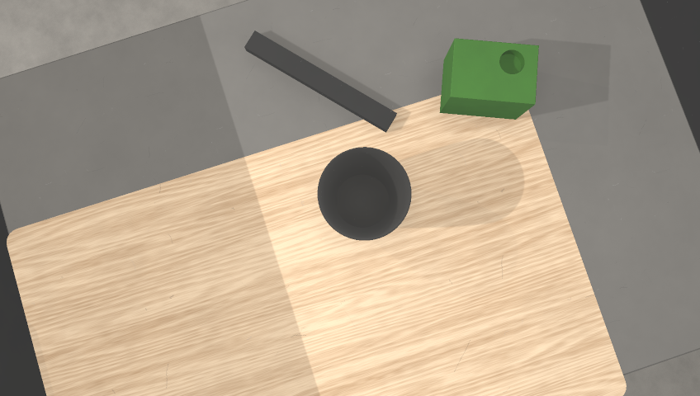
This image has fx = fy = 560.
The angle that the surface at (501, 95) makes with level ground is 0°.
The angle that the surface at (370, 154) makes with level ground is 83°.
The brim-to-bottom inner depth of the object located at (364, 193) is 0.081 metres.
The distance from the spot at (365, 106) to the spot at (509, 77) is 0.151 metres.
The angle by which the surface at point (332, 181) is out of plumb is 11°.
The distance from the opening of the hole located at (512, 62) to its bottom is 0.012 metres.
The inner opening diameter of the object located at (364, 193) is 0.084 metres.
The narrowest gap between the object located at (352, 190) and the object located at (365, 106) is 0.048 metres.
